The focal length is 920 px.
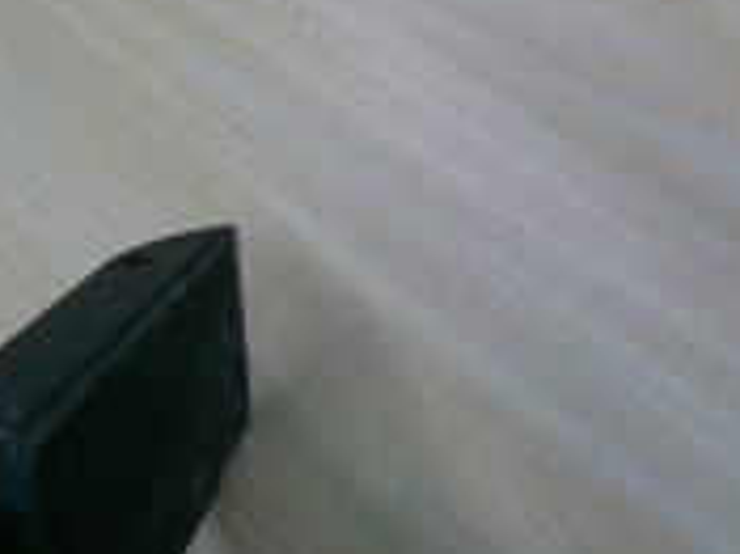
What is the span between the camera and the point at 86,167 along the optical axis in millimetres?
125

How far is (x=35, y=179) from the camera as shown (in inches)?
4.93

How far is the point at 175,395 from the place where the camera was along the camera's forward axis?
0.074 m

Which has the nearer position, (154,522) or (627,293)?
(154,522)

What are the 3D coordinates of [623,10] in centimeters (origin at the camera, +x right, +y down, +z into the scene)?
(3.5, -3.7, 12.2)

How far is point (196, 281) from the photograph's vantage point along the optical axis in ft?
0.250

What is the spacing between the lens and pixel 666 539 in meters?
0.094

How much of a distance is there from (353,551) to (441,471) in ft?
0.040

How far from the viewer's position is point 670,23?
120 millimetres

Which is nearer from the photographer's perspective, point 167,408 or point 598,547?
point 167,408

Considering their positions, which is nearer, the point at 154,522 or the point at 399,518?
the point at 154,522

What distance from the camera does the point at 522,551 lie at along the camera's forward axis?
0.315 ft

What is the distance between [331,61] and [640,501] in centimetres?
7.0

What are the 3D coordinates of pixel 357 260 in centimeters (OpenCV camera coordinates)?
(-0.1, -0.2, 11.3)

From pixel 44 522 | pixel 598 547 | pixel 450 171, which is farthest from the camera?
pixel 450 171

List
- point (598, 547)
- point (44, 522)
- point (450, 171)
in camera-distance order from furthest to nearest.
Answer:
point (450, 171)
point (598, 547)
point (44, 522)

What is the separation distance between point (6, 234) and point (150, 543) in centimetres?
6.3

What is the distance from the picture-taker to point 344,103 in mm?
123

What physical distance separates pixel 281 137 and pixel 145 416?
0.059m

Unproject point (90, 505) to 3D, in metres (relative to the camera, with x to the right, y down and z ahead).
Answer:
(-0.017, 0.014, 0.064)

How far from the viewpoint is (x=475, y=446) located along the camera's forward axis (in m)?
0.101

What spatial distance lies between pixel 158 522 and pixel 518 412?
0.140ft

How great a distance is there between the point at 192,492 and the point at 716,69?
0.083m
